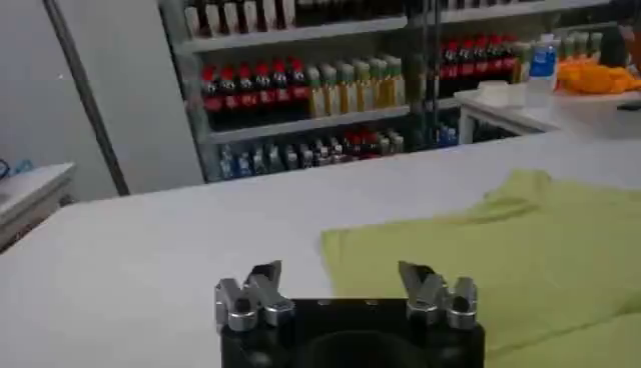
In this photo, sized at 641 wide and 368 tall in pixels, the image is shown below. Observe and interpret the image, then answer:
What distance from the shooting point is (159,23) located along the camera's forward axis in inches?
66.54

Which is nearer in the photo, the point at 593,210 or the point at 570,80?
the point at 593,210

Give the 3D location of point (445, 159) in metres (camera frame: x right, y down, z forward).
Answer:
(0.272, -0.063, 0.727)

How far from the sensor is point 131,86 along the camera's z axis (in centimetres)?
179.2

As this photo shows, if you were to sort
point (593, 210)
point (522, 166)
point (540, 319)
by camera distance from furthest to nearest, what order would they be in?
1. point (522, 166)
2. point (593, 210)
3. point (540, 319)

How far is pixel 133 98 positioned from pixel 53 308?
5.549 ft

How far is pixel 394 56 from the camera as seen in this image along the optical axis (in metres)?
1.520

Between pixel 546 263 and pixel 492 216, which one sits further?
pixel 492 216

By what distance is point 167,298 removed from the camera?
416 millimetres

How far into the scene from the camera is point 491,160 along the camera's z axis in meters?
0.696

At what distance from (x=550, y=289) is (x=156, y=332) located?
43.8 centimetres

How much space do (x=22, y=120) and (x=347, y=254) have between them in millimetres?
2157

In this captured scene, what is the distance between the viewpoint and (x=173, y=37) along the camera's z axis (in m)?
1.163

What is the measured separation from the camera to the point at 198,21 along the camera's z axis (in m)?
1.251

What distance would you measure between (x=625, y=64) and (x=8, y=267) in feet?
7.288

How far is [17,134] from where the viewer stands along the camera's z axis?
179.4 cm

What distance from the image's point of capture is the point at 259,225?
0.555 m

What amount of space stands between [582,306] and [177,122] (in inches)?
77.70

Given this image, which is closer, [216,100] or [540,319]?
[540,319]

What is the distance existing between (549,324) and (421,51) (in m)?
1.214

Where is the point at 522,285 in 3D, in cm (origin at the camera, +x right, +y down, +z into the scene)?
(22.6, 11.0, 36.9)

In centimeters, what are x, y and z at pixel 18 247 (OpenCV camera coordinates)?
(-53.0, 10.4, 57.4)

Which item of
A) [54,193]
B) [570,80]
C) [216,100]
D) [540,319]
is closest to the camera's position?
[540,319]
